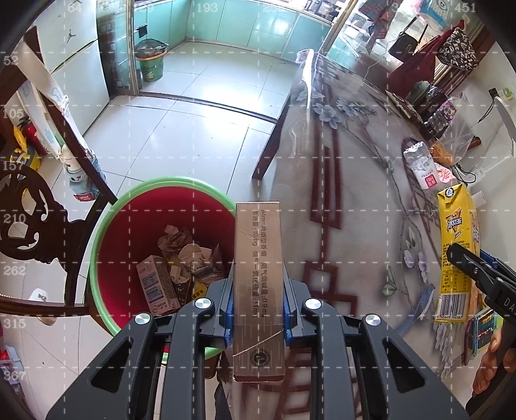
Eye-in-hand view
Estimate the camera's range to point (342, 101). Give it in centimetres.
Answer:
34.5
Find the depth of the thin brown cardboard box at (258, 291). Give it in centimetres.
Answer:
8.4
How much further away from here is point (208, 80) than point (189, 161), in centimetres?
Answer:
33.7
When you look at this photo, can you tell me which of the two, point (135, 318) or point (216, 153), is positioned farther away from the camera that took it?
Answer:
point (216, 153)
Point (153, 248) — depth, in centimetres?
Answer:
36.8
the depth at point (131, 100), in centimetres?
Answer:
111.4
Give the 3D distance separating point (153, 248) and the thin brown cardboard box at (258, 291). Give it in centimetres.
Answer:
36.0
